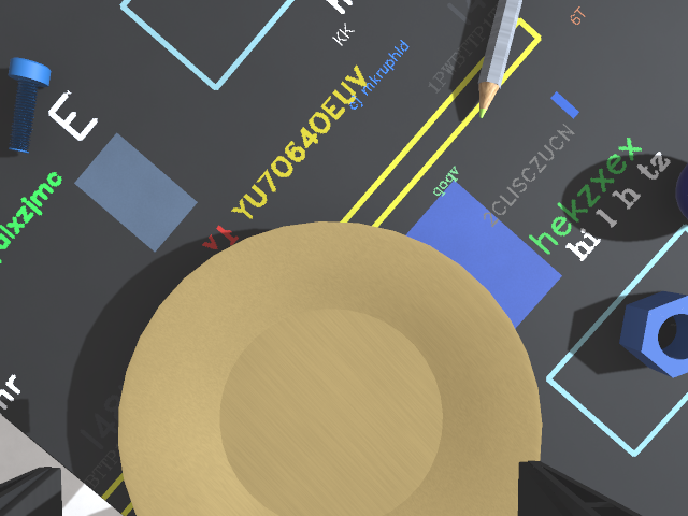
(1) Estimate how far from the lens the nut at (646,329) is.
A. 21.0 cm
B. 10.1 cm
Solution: A.
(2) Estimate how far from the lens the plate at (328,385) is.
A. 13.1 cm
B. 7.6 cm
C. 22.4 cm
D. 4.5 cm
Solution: C.
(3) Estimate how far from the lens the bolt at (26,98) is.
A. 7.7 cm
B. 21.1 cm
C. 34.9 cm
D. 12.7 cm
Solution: B.
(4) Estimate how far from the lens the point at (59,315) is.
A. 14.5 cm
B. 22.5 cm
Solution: B.
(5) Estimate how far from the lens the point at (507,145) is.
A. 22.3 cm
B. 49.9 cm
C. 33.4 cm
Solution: A.
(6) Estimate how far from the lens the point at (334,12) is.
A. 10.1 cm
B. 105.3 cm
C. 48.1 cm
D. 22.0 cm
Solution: D.
